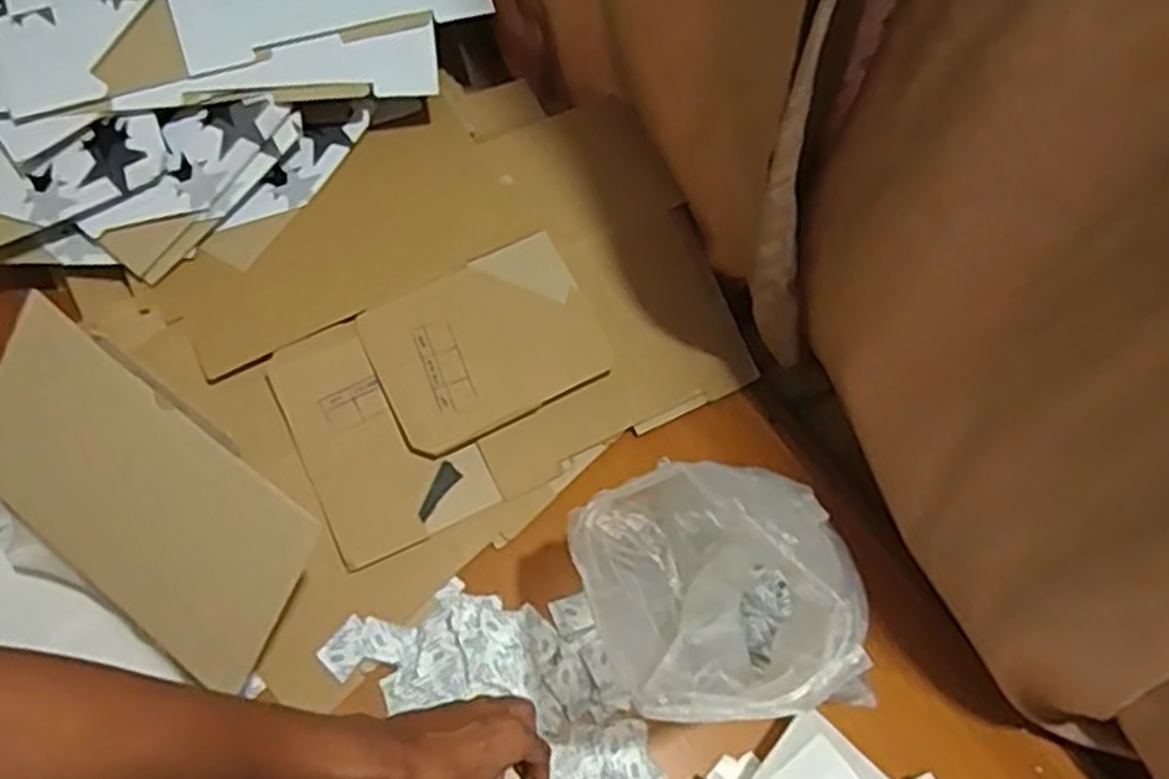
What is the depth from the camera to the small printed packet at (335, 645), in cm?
64.1
